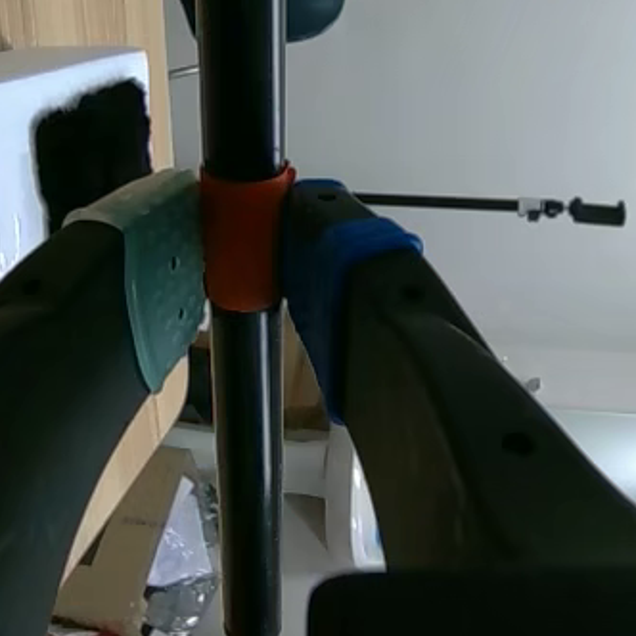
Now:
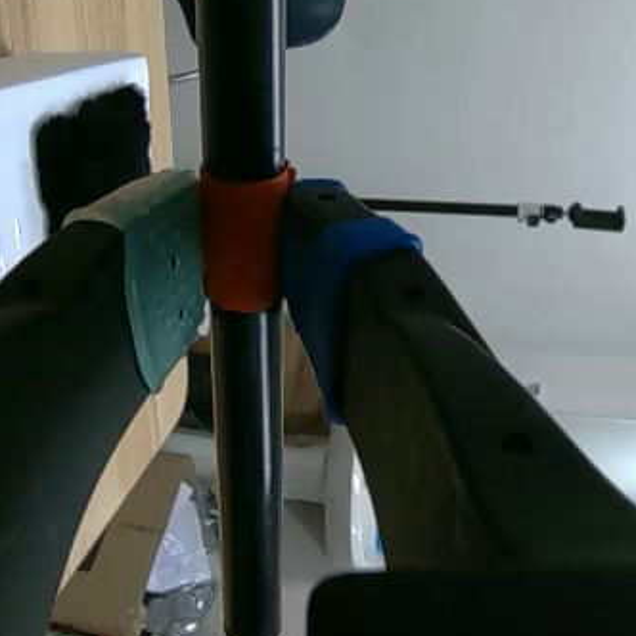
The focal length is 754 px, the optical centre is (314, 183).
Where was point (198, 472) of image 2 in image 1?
[198, 466]
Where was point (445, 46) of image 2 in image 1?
[445, 41]
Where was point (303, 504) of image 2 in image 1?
[304, 499]
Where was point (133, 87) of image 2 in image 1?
[132, 81]
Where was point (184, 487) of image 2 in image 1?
[185, 481]
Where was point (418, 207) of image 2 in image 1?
[417, 202]
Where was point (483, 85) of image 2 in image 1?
[484, 79]
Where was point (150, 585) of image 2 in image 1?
[151, 579]
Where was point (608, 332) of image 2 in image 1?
[608, 327]
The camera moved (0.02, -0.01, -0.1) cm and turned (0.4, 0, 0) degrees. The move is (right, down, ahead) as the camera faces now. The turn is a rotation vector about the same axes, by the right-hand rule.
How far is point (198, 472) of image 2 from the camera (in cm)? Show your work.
Same point in image 1: (198, 466)
Lens distortion: small
Without the rotation = (198, 466) rotated by (-0.4, 0, 0) degrees = (198, 472)
Parallax in x = 198 - 198 = 0 px, too small to triangulate
Estimated depth ≈ 226.7 cm
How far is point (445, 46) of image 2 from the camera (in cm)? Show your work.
Same point in image 1: (445, 41)
Lens distortion: small
Without the rotation = (445, 41) rotated by (-0.4, 0, 0) degrees = (445, 46)
Parallax in x = 445 - 445 = 0 px, too small to triangulate
Estimated depth ≈ 154.6 cm
